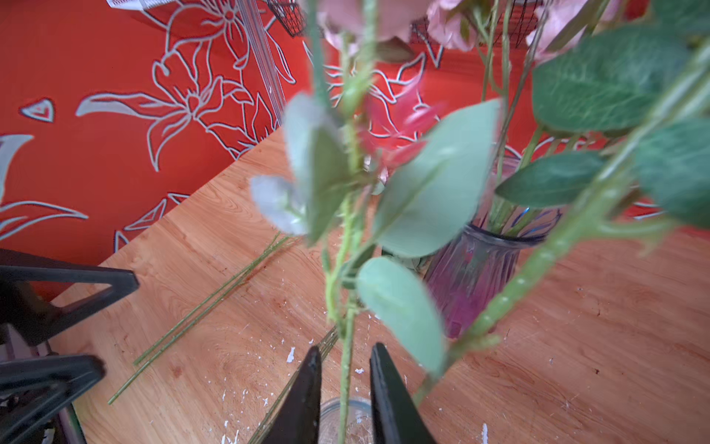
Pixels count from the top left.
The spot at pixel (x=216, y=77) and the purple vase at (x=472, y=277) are 29 in apart.
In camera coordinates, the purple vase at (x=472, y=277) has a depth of 10 in.
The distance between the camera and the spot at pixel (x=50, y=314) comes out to 7 in.
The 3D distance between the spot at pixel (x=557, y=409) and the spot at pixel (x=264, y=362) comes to 15 in.
